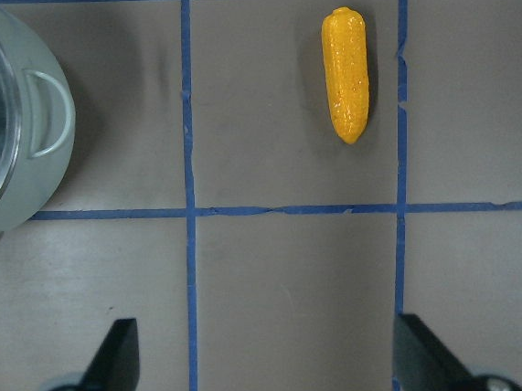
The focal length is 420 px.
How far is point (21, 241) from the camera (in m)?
0.477
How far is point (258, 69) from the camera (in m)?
0.461
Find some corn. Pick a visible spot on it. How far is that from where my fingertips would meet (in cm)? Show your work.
Where the fingertips would meet: pixel (263, 328), depth ≈ 16.0 cm
Corn: pixel (344, 26), depth ≈ 42.4 cm
Ahead = object depth − fingertip depth = 42.4 − 16.0 = 26.4 cm
Right of the fingertips ≈ 9.9 cm
Down from the fingertips ≈ -20.3 cm
Total distance = √(ahead² + right² + down²) = √(26.4² + 9.9² + (-20.3)²) = 34.7 cm
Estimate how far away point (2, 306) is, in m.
0.484
